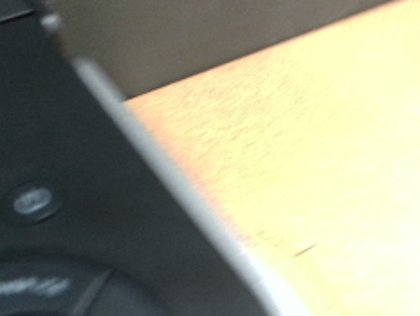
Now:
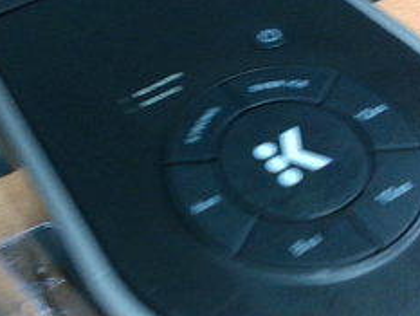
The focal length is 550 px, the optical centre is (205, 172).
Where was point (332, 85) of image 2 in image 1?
[97, 292]
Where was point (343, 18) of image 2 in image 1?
[131, 181]
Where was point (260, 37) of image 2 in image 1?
[18, 201]
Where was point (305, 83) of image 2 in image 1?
[62, 287]
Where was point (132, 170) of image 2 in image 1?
out of view
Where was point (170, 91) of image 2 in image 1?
out of view
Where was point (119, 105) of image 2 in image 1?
out of view
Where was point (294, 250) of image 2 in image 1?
out of view
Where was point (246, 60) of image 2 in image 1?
out of view
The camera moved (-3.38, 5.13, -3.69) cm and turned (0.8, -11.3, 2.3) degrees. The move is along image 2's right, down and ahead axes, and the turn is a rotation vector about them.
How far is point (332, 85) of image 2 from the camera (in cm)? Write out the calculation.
In image 1: (97, 292)
Lens distortion: small
Corrected for the turn = (97, 292) rotated by (-0.8, 11.3, -2.3) degrees = (212, 300)
Shift in y = 300 - 85 = 215 px
Pixels from centre = 300 - 172 = 128 px
Depth = (focal length * move down - pixels from centre * move ahead) / shift = (550 * 5.13 - 128 * (-3.69)) / 215 = (2821.5 - (-472.32)) / 215 = 3293.82 / 215 = 15.3 cm
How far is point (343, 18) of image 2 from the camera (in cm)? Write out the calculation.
In image 1: (131, 181)
Lens distortion: small
Corrected for the turn = (131, 181) rotated by (-0.8, 11.3, -2.3) degrees = (240, 189)
Shift in y = 189 - 18 = 171 px
Pixels from centre = 189 - 172 = 17 px
Depth = (focal length * move down - pixels from centre * move ahead) / shift = (550 * 5.13 - 17 * (-3.69)) / 171 = (2821.5 - (-62.73)) / 171 = 2884.23 / 171 = 16.9 cm
